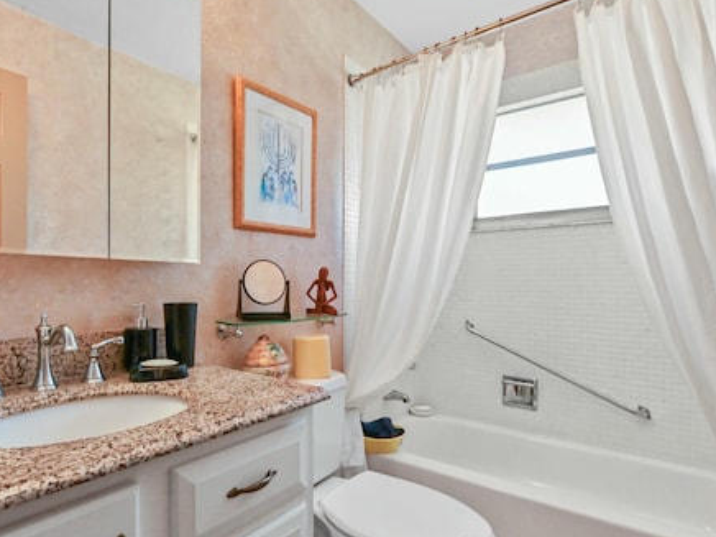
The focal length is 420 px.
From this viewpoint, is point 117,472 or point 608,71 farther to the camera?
point 608,71

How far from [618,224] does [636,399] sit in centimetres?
113

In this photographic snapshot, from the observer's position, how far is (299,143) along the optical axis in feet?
6.02

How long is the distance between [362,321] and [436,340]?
0.88 m

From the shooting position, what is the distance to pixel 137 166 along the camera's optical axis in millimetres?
1205

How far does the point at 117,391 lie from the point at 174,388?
0.13 meters

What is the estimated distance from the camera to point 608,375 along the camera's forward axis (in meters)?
2.18

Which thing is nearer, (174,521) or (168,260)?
(174,521)

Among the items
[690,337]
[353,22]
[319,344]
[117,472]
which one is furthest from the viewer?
[353,22]

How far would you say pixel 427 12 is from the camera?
2299 millimetres

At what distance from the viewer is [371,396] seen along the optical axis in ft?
5.90

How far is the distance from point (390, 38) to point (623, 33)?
134 cm

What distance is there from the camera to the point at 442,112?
181cm

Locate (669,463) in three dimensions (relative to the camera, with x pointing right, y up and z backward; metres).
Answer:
(1.35, -0.87, -1.98)

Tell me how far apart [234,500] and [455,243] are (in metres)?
1.26

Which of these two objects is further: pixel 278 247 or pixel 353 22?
pixel 353 22

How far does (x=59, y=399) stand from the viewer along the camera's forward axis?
87 cm

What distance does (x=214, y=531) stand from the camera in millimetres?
730

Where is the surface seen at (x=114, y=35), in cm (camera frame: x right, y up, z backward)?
(-70, 66, -118)

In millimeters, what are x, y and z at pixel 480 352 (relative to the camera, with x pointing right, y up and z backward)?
(686, -492, -2506)

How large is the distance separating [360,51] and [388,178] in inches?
30.4

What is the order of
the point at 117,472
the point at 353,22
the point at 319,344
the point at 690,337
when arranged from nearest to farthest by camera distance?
the point at 117,472
the point at 690,337
the point at 319,344
the point at 353,22

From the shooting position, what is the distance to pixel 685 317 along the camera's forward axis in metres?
1.26
